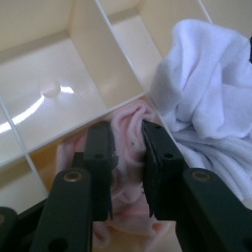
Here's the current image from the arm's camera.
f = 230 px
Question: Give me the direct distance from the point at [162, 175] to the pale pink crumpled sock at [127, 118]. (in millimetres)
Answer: roughly 29 mm

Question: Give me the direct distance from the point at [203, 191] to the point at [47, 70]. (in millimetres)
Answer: roughly 111 mm

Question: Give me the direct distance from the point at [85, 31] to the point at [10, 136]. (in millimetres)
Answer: roughly 71 mm

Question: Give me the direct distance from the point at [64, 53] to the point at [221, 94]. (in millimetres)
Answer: roughly 93 mm

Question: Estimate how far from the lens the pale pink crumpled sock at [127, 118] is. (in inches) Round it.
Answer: Maybe 4 in.

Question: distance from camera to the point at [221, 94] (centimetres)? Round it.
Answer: It's 12 cm away.

